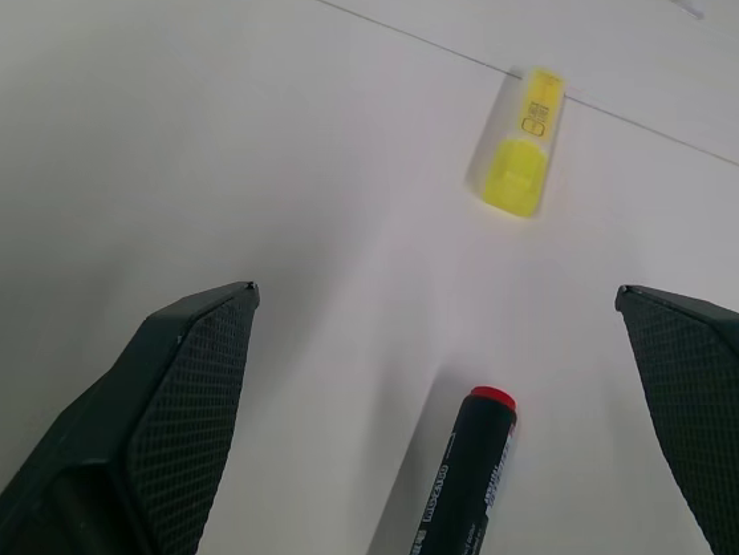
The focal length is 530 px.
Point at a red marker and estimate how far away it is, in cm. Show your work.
Position in the image: (457, 497)
Edge pixels: (436, 477), (494, 495)
Apparent size = √((494 − 436)² + (495 − 477)²) = 61 px
Actual size ≈ 1.9 cm
Depth = focal length × actual size ÷ apparent size = 530 × 1.9 ÷ 61 = 16.5 cm
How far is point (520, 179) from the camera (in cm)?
25.6
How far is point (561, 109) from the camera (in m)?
0.33
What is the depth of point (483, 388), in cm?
18.5
